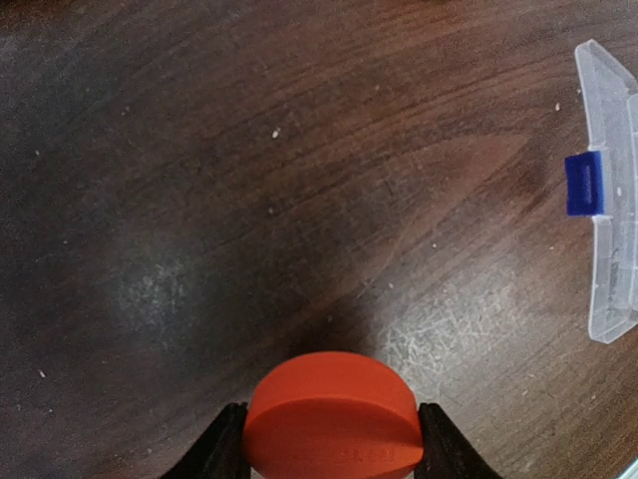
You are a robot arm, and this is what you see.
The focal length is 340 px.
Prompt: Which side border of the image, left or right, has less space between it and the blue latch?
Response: Right.

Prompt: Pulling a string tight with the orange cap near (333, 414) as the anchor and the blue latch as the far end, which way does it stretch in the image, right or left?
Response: Right.

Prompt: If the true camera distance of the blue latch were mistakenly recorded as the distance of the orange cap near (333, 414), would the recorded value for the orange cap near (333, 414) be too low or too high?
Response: Too high.

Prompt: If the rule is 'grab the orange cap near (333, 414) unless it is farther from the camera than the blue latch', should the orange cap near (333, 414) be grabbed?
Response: Yes.

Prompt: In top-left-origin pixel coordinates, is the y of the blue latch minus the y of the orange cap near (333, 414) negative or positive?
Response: Negative.

